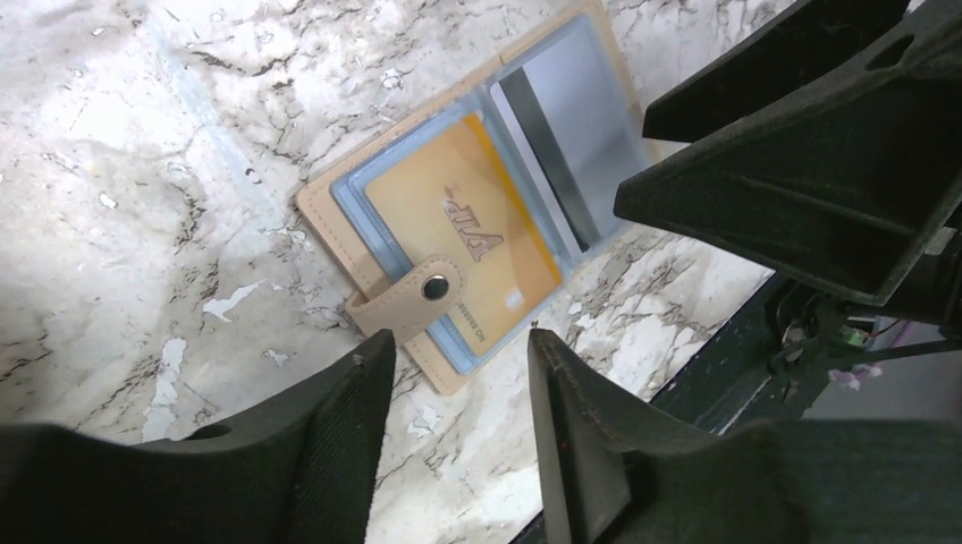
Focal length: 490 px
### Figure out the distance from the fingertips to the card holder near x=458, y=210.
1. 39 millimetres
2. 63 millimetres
2

